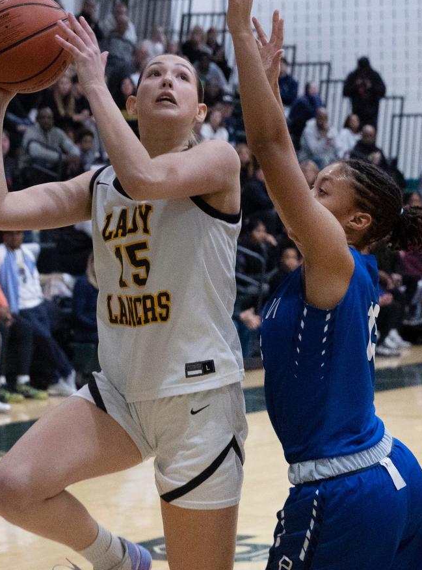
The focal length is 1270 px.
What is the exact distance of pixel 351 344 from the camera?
107 inches

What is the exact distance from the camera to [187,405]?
309cm

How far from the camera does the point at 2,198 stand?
3166mm

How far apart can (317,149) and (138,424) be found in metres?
13.5

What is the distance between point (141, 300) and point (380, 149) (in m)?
13.8

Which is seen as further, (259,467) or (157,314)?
(259,467)

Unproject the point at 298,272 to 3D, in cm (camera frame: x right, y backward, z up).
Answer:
(19, -280, 3)

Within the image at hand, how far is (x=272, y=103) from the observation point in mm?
2656

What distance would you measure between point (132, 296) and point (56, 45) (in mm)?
721

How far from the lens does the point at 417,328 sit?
14.8m

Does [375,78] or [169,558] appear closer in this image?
[169,558]

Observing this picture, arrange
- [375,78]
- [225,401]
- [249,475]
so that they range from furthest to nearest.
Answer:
[375,78] → [249,475] → [225,401]

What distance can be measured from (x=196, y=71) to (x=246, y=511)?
141 inches

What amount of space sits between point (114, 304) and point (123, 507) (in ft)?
11.7

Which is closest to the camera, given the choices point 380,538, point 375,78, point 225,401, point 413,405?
point 380,538

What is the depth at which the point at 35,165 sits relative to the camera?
12242mm

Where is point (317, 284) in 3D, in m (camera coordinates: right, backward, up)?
(0.23, -2.68, 0.00)

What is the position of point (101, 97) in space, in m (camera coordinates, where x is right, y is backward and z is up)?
(-0.25, -2.95, 0.43)

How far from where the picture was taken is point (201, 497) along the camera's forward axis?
9.93 feet

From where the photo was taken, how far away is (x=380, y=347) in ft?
44.7

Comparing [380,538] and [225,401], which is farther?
[225,401]

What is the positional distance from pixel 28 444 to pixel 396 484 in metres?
0.91

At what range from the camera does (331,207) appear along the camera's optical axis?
2864mm
